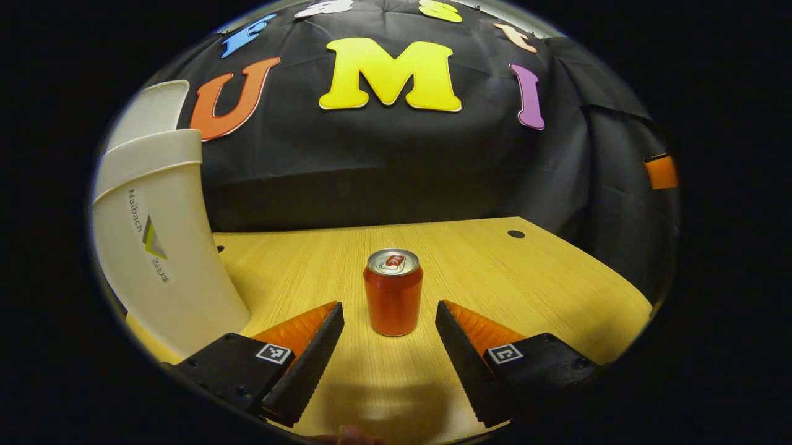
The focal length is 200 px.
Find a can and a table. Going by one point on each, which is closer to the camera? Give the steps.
Can: at (393, 293), depth ≈ 17.0 cm
Table: at (531, 279), depth ≈ 29.8 cm
Compare the depths: 17.0 < 29.8
Closer: can
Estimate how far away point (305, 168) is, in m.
0.412
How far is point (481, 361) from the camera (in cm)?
6.5
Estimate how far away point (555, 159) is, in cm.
50.1
